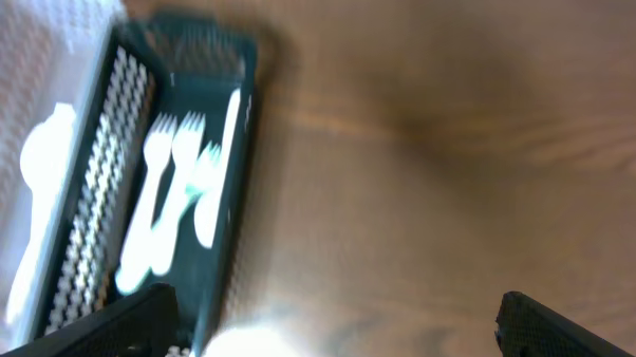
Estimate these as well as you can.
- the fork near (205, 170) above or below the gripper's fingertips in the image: above
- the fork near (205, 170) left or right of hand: left
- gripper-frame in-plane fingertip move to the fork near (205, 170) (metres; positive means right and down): [-0.132, 0.056]
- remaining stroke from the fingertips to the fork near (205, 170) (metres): 0.249
